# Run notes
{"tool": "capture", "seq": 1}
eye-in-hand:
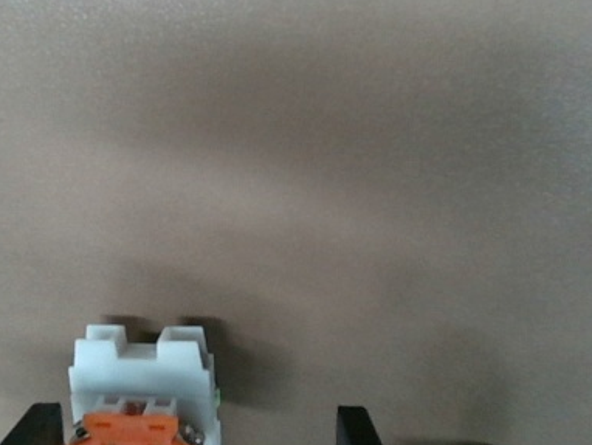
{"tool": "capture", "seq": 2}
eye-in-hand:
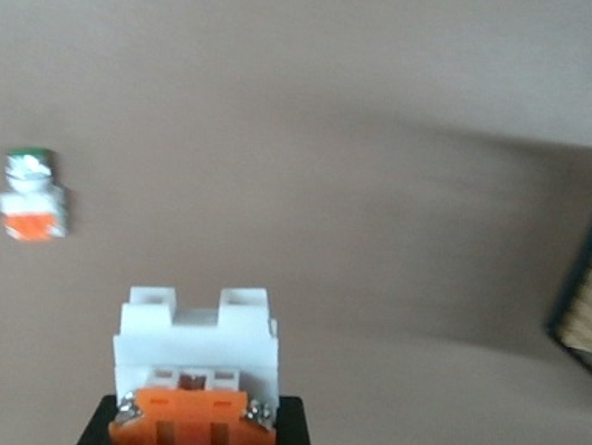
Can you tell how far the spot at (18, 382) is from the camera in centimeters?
47.7 centimeters.

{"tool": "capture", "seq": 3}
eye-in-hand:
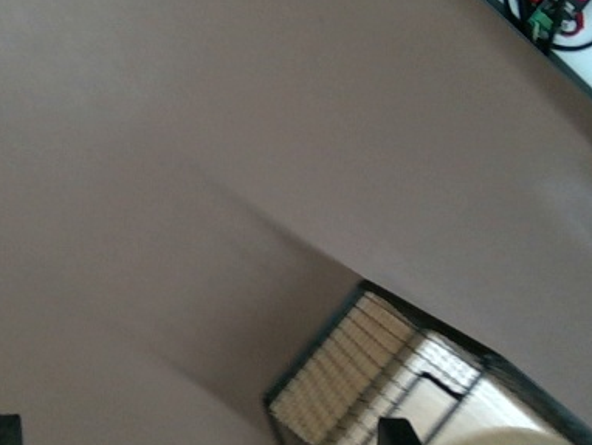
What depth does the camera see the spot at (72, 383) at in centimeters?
55.3 centimeters.

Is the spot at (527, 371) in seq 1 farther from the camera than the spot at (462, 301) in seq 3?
No.

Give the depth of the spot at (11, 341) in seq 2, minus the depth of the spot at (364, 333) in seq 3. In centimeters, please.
-10.0 centimeters.

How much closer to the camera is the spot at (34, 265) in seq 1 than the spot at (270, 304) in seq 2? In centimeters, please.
32.0 centimeters.

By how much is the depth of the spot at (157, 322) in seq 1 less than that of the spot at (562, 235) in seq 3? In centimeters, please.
46.4 centimeters.

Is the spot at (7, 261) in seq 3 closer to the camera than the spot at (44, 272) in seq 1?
No.

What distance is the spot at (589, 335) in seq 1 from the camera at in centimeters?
17.5 centimeters.

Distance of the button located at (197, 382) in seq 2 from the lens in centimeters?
14.3 centimeters.

